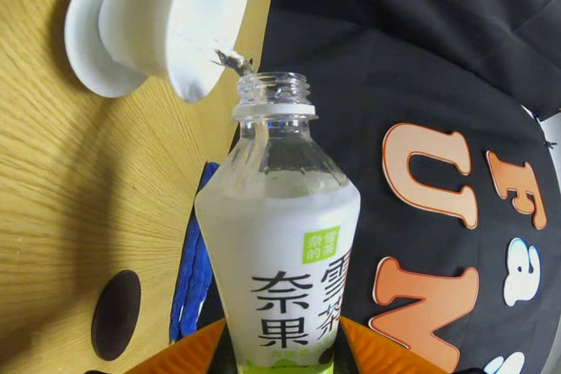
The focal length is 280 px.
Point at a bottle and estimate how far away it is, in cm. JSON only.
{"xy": [276, 207], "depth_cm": 7.8}
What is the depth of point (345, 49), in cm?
56.0
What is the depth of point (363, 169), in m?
0.561
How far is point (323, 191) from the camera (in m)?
0.083
